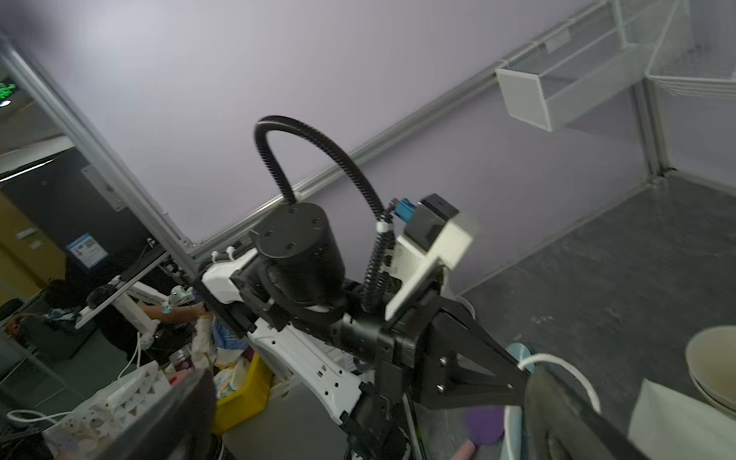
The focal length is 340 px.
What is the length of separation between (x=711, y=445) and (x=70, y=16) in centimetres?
94.8

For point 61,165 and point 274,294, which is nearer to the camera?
point 274,294

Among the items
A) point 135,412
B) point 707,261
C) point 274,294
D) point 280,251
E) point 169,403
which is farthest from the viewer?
point 135,412

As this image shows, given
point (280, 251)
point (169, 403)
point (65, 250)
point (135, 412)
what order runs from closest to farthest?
point (169, 403)
point (280, 251)
point (135, 412)
point (65, 250)

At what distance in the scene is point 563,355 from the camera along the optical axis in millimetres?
587

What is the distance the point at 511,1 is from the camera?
624 millimetres

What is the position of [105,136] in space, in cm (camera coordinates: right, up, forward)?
(-50.6, 17.2, 64.4)

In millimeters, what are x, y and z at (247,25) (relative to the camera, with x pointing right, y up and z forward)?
(-218, 349, 587)

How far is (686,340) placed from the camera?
0.509 metres

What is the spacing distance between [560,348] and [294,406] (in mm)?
575

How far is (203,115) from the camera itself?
644mm

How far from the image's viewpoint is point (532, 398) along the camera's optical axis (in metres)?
0.095

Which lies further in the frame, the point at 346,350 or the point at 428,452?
the point at 428,452

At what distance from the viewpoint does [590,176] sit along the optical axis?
2.648 feet

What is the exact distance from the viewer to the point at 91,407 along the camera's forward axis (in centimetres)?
69.7

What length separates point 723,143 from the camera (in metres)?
0.637

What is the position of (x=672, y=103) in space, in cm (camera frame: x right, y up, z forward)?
(64.0, 25.0, 68.9)

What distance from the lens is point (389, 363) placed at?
9.75 inches

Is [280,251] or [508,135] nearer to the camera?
[280,251]

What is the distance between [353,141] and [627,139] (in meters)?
0.641

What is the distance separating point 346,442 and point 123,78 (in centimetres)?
76.1

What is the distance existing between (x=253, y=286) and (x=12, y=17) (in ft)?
2.170

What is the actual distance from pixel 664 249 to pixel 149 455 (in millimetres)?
798
